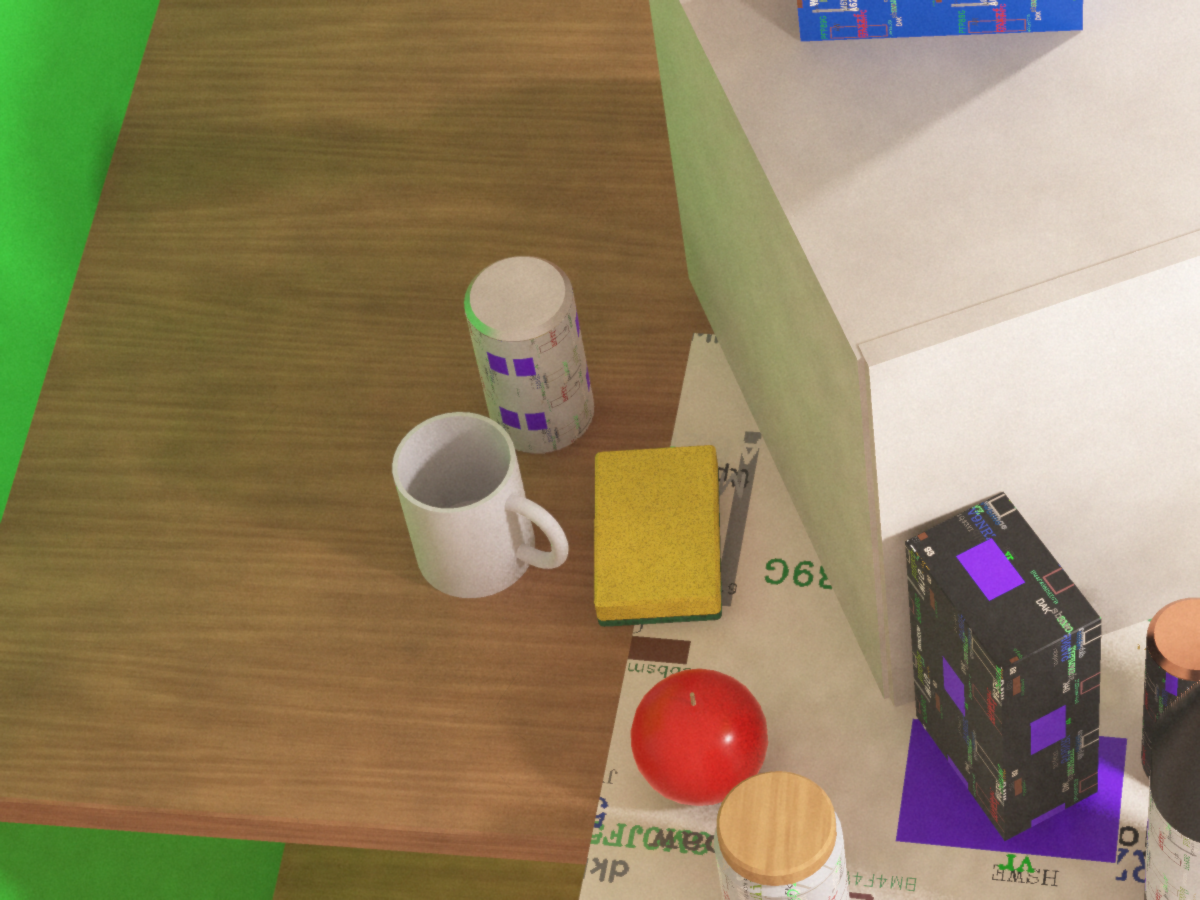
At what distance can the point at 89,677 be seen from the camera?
6.381ft

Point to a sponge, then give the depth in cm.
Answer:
(657, 536), 192.8 cm

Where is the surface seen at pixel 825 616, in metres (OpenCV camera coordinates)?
(0.134, 0.099, 1.910)

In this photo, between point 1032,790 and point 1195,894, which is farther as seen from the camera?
point 1032,790

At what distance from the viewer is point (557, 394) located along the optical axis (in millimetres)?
1960

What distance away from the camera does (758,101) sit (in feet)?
5.650

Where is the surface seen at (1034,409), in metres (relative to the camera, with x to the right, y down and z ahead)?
(0.228, -0.021, 1.682)

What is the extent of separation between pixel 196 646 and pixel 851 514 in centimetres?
43.1

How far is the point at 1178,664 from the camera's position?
1707mm

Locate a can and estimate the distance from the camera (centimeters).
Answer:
[530, 352], 192.0 centimeters

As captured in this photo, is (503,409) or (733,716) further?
(503,409)

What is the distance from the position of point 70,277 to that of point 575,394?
0.379m

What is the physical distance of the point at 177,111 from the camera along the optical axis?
2217mm

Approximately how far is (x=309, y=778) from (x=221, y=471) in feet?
0.785

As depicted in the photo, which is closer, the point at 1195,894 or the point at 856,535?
the point at 1195,894

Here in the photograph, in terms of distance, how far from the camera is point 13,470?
80.34 inches

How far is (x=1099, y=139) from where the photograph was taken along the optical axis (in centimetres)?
167.9

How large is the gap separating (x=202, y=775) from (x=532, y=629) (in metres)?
0.215

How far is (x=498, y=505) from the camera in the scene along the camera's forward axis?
1.887 meters
